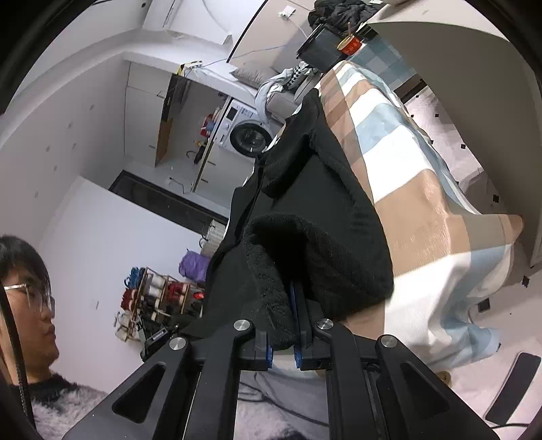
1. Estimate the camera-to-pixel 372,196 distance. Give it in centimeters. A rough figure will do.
About 16 cm from the camera.
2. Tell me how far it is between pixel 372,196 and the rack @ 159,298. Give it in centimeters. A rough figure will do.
About 192 cm apart.
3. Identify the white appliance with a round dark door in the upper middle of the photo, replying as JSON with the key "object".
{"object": "washing machine"}
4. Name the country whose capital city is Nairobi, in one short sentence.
Nairobi is the capital of Kenya.
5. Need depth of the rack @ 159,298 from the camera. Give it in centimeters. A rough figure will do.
About 157 cm from the camera.
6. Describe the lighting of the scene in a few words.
Bright, fairly even indoor lighting
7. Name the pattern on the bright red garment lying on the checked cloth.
The garment is black, not red, and looks plain.
